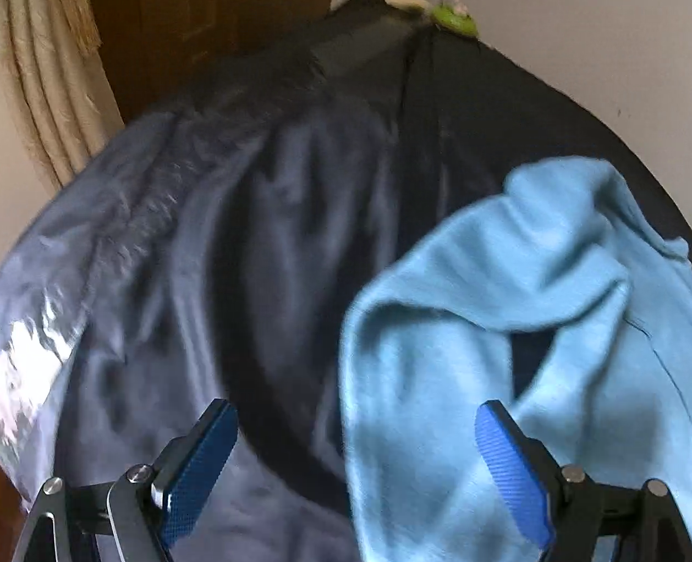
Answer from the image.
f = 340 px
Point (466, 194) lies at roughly 276 mm from the camera.
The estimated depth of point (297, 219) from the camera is 239 mm.
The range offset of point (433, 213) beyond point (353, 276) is 37 mm.
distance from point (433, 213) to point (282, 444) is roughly 199 mm
